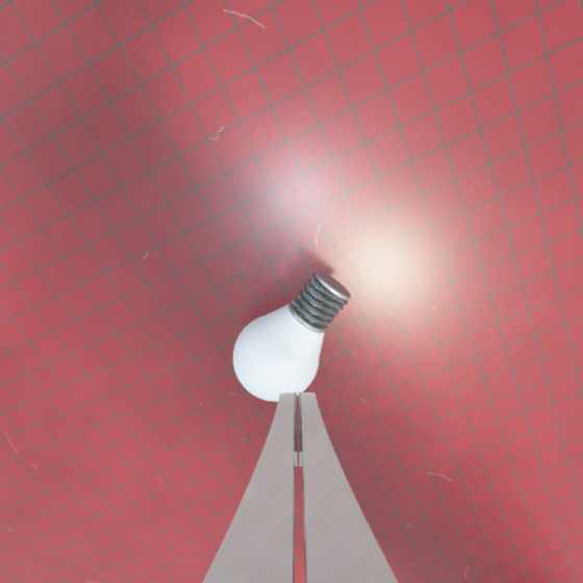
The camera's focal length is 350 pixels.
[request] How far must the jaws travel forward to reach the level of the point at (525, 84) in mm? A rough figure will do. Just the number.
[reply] 70
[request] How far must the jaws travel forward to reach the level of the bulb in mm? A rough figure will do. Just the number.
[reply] 33
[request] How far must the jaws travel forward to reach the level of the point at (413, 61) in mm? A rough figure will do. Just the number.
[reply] 71
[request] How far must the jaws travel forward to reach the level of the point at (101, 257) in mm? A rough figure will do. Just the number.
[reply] 76
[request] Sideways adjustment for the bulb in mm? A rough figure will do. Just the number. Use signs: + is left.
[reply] 4
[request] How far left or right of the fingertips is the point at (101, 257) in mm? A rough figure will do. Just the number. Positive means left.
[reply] 122
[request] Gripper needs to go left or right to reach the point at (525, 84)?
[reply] right
